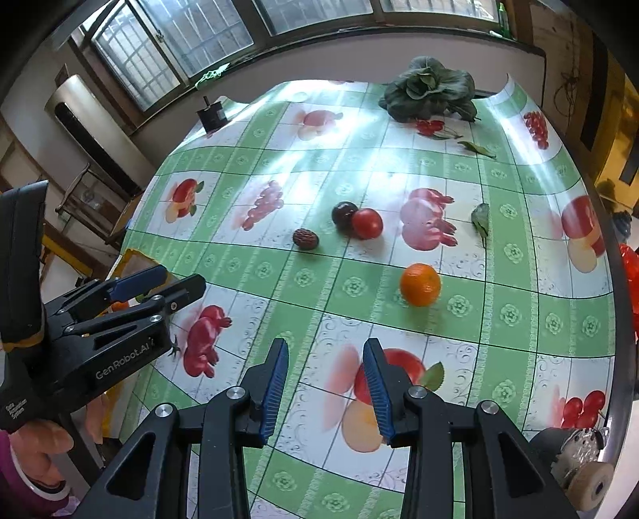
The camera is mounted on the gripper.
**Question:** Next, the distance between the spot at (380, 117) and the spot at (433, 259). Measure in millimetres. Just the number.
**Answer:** 306

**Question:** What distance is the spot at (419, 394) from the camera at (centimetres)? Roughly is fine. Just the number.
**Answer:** 7

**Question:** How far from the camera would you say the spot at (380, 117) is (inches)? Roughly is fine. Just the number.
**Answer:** 14

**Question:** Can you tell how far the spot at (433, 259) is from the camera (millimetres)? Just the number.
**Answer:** 218

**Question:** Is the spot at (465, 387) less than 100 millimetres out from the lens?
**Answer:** no

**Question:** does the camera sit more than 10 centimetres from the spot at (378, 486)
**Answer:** yes

